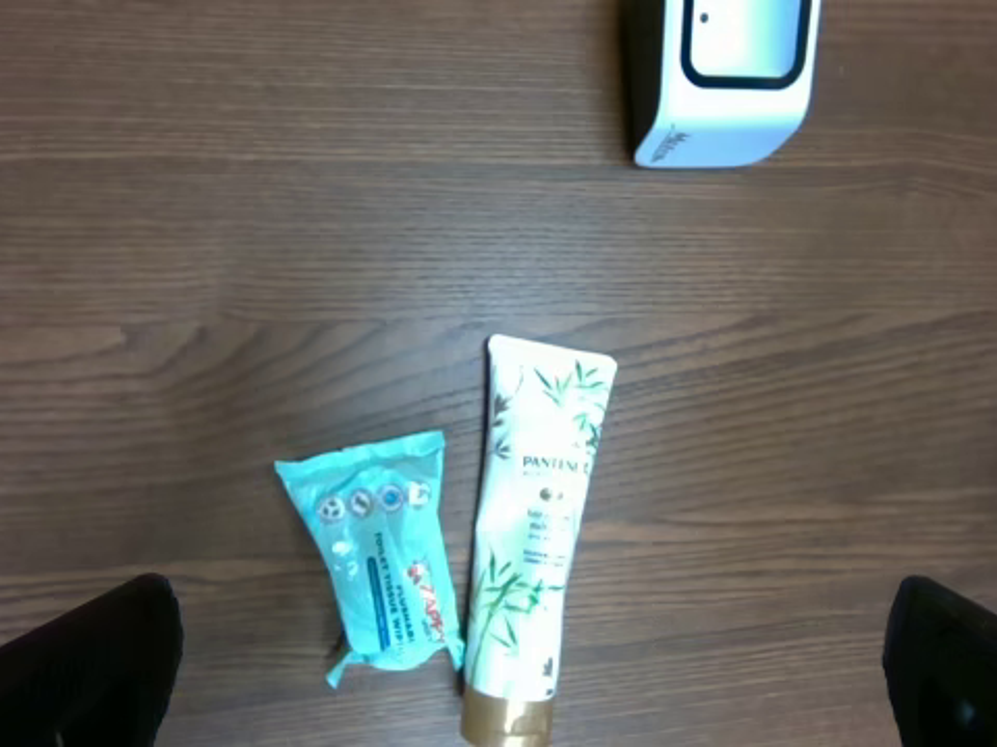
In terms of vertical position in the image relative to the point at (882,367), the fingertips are further down.
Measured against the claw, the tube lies right.
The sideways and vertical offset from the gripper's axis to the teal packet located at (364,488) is 8.2 cm to the left and 13.4 cm down.
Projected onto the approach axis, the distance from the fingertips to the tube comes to 26.3 cm.
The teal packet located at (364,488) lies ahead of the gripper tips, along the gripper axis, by 21.7 cm.
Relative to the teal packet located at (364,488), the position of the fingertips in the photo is lower.
